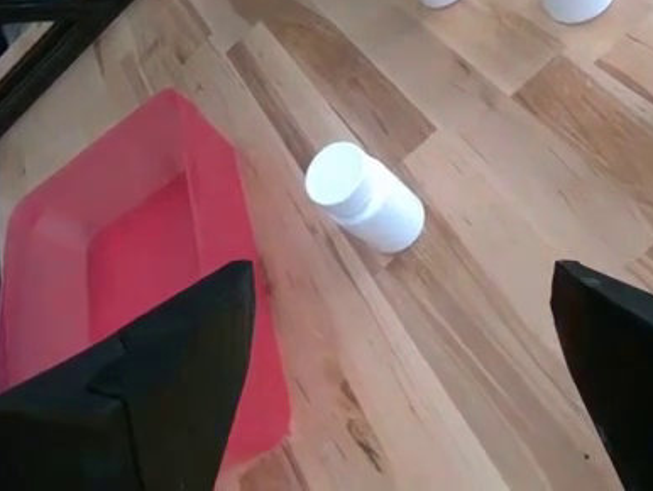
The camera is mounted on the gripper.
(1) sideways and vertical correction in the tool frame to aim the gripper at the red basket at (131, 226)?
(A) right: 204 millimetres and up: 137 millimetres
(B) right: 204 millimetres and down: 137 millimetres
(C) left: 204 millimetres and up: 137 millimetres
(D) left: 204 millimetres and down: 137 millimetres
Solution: (D) left: 204 millimetres and down: 137 millimetres
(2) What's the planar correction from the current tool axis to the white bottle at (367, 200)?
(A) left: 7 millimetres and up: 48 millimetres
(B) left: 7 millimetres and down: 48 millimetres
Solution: (B) left: 7 millimetres and down: 48 millimetres
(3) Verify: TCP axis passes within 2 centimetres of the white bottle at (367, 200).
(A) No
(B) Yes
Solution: (A) No
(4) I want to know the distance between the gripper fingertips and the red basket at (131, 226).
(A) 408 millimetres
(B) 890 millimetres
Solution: (A) 408 millimetres
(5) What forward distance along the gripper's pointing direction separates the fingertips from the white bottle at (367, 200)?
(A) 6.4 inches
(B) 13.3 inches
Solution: (A) 6.4 inches
